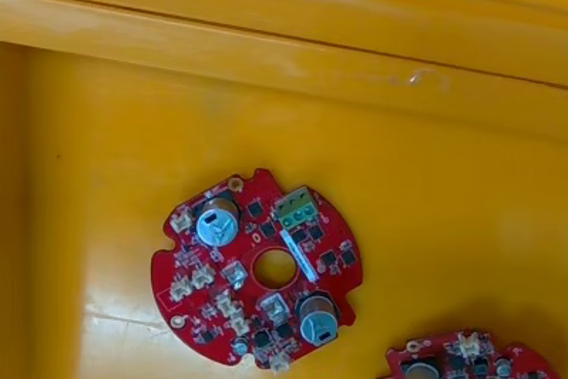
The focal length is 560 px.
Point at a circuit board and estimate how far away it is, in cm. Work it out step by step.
Pixel: (217, 301)
Endpoints: (170, 325), (341, 218)
Size in pixels = √((341 − 170)² + (325 − 218)²) = 202 px
Physical size ≈ 9.1 cm
Distance from the camera = focal length × physical size / size in pixels = 560 × 9.1 / 202 = 25.2 cm
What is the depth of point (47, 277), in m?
0.264
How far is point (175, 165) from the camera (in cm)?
24.1
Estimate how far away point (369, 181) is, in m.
0.241
